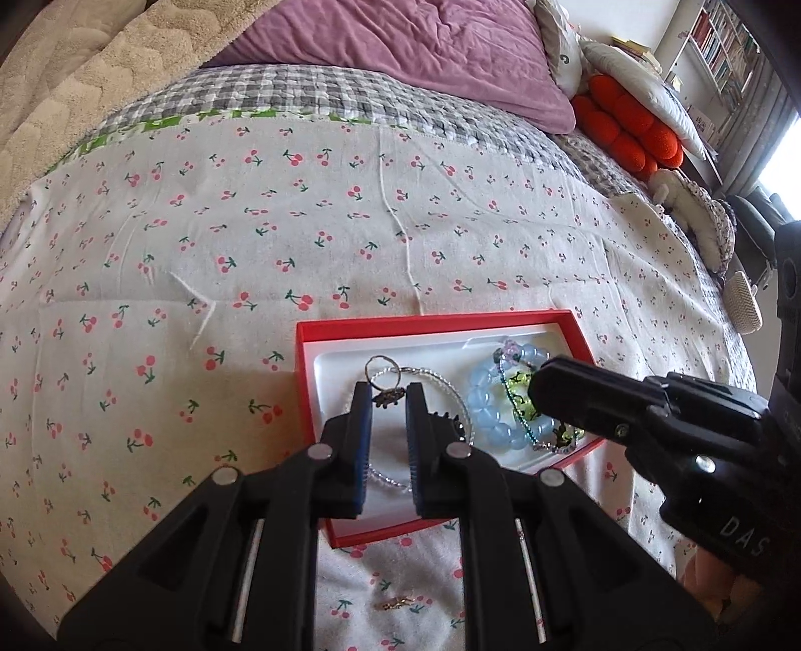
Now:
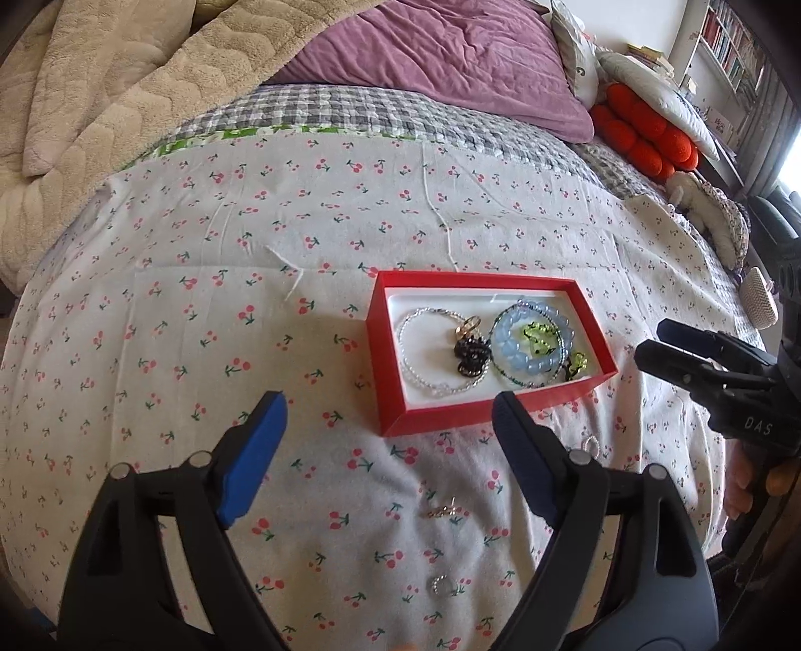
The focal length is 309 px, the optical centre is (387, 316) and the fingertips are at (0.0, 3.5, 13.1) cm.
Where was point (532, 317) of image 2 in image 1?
[516, 367]
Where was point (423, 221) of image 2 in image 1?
[375, 228]
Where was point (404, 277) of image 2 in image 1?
[330, 327]
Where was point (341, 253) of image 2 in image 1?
[264, 277]
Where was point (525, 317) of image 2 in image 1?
[507, 368]
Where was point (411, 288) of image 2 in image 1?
[343, 340]
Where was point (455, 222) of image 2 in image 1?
[417, 228]
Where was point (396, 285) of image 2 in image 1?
[319, 339]
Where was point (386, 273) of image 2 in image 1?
[306, 322]
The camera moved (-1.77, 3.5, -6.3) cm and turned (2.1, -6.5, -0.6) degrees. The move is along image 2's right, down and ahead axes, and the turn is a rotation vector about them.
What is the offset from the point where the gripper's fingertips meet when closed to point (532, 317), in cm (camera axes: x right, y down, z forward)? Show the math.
Match in image 1: (516, 367)
Lens distortion: small
Corrected for the turn = (516, 367) rotated by (-2.1, 6.5, 0.6) degrees = (560, 384)
Shift in y = 384 - 317 = 67 px
Pixels from centre = 384 - 316 = 68 px
Depth = (focal length * move down - pixels from centre * move ahead) / shift = (309 * 3.5 - 68 * (-6.3)) / 67 = (1081.5 - (-428.4)) / 67 = 1509.9 / 67 = 22.5 cm
Right of the camera ~ 11.5 cm
Down from the camera ~ 0.1 cm
From the fingertips = (right, down, depth) - fingertips = (11.5, 0.1, 22.5) - (0.0, 3.5, 13.1) = (11.5, -3.4, 9.4) cm
Between the fingers? no
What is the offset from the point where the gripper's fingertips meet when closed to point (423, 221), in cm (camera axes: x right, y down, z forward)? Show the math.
Match in image 1: (375, 228)
Lens distortion: too large to triangulate
Estimated depth ~ 28.8 cm
Right of the camera ~ 3.4 cm
Down from the camera ~ -9.1 cm
From the fingertips = (right, down, depth) - fingertips = (3.4, -9.1, 28.8) - (0.0, 3.5, 13.1) = (3.4, -12.6, 15.7) cm
Between the fingers? no
